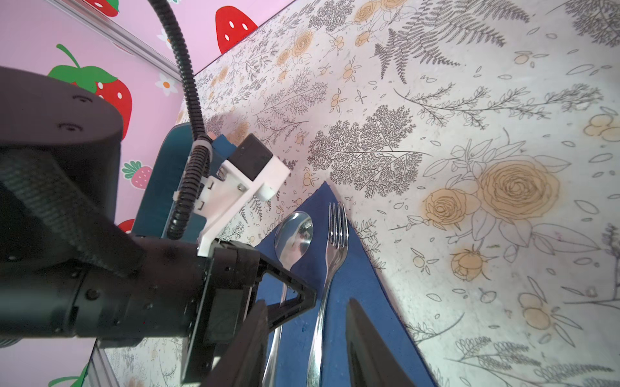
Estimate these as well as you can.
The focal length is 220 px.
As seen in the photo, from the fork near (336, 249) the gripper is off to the left.
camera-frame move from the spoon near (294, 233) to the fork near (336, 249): 4.3 cm to the right, 0.8 cm down and 3.5 cm back
